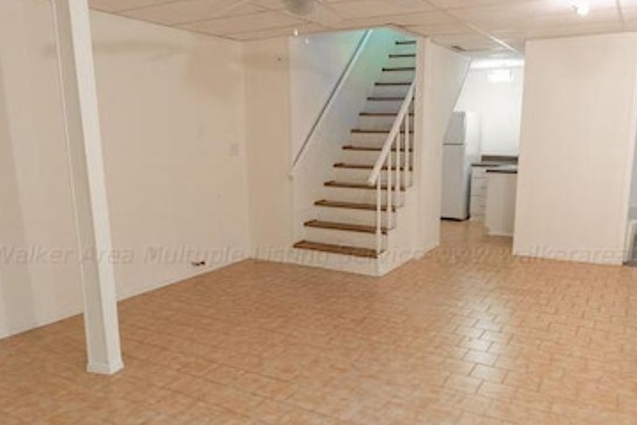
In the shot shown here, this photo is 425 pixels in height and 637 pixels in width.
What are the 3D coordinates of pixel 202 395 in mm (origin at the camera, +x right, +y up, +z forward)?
(-655, -1044, 3022)

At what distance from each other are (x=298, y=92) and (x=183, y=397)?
380 cm

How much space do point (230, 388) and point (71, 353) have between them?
1277mm

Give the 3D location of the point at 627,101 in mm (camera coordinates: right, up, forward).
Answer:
(3120, 1102, 5445)

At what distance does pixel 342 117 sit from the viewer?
688 cm

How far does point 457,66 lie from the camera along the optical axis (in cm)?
675

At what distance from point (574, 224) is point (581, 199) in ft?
0.92

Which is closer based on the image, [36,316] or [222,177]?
[36,316]

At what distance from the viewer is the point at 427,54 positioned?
582 cm

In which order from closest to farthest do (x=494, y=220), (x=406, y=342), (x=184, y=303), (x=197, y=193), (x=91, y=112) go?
(x=91, y=112)
(x=406, y=342)
(x=184, y=303)
(x=197, y=193)
(x=494, y=220)

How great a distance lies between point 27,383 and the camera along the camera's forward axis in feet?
10.6

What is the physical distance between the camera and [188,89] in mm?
5358

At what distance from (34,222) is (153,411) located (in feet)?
6.51

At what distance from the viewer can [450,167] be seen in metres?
8.36

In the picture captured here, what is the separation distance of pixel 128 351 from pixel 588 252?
4778 mm

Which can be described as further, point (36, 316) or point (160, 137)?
point (160, 137)

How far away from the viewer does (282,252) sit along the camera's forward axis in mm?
6084

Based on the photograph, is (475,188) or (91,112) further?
(475,188)

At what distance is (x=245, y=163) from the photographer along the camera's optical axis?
20.3ft

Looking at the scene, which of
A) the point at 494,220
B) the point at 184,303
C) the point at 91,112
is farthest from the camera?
the point at 494,220

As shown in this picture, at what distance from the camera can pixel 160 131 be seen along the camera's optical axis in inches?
199

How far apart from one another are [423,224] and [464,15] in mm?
2464

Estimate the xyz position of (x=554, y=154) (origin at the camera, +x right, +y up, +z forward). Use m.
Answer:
(2.59, 0.62, 5.89)
